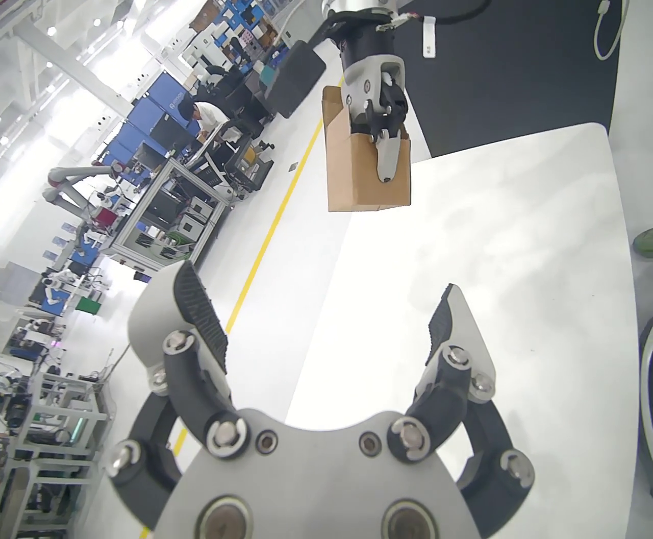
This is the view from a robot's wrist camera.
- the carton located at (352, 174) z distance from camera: 29.5 cm
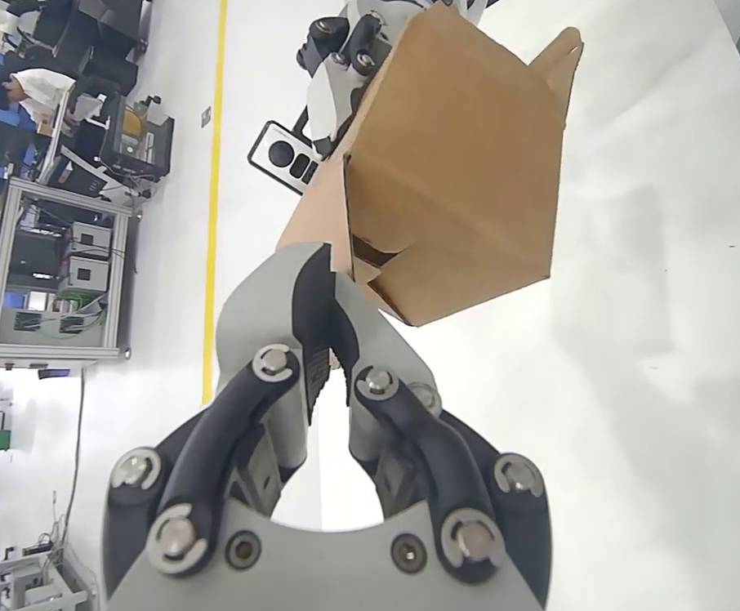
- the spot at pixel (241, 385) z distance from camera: 7.8 cm
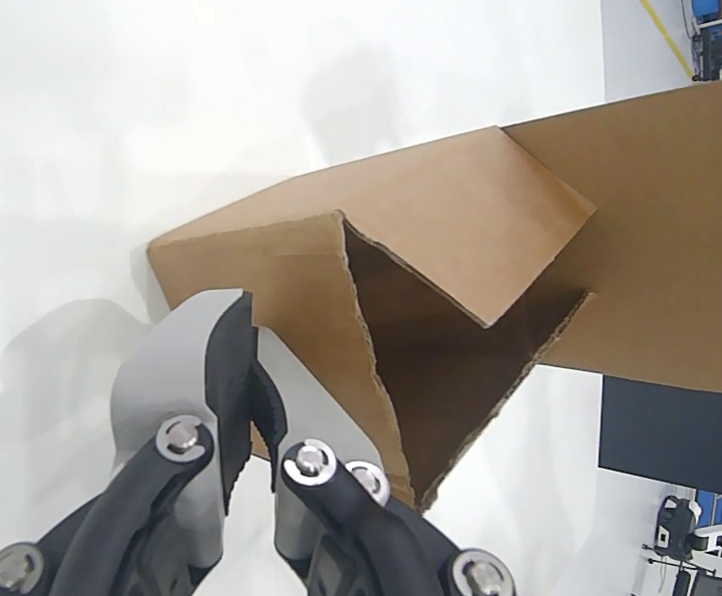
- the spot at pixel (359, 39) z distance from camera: 23.8 cm
